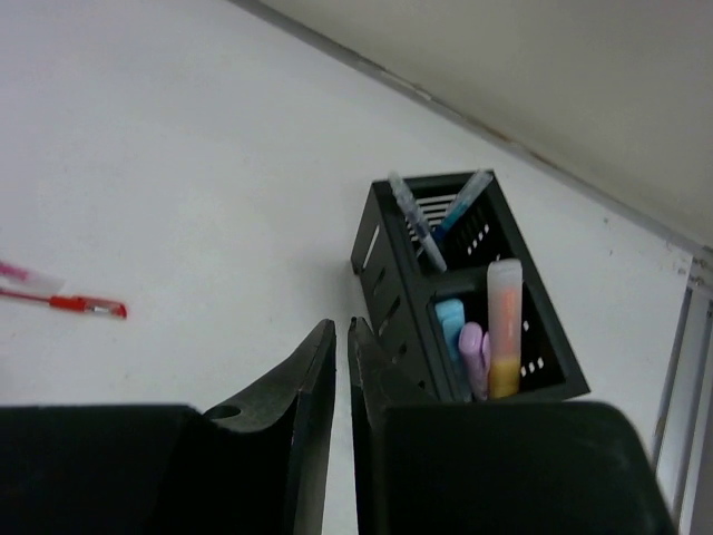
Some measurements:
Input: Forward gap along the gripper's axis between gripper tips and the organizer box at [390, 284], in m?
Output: about 0.124 meters
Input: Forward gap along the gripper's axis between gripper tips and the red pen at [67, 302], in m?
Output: about 0.148 meters
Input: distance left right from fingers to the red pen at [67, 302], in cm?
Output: 25.4 centimeters left
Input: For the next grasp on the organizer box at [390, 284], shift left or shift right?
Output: right
